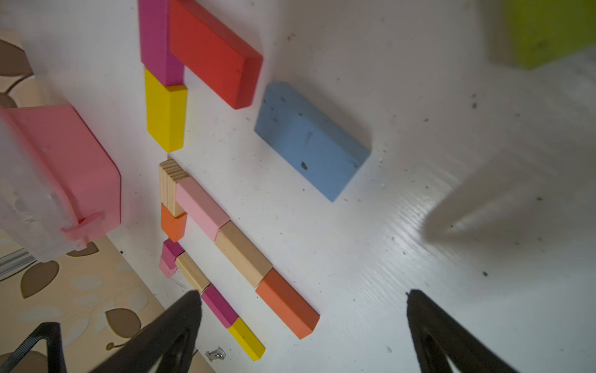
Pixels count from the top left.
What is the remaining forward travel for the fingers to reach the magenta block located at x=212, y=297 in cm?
Roughly 13.6 cm
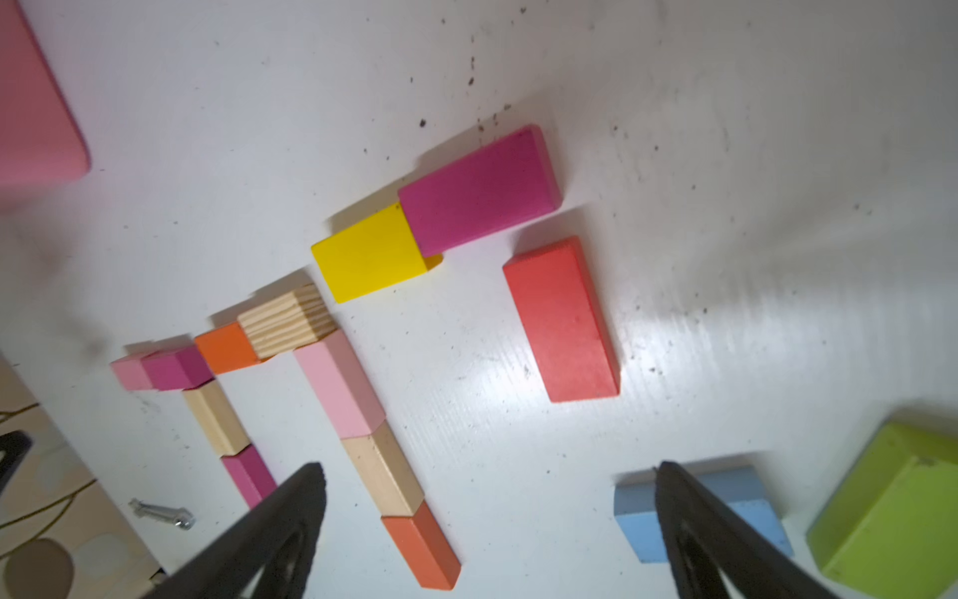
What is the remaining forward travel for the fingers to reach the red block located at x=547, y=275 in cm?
Roughly 5.4 cm
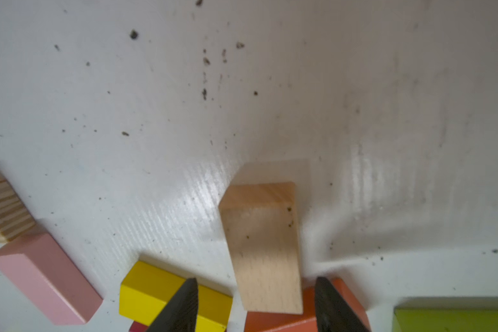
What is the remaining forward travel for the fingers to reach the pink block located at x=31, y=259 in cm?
Roughly 2.0 cm
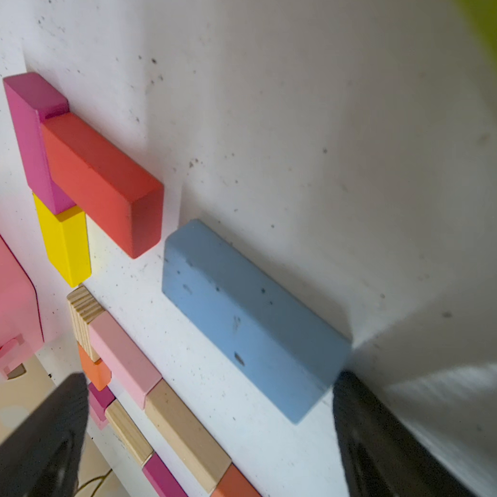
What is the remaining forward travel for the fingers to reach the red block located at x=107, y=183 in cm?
Roughly 4.4 cm
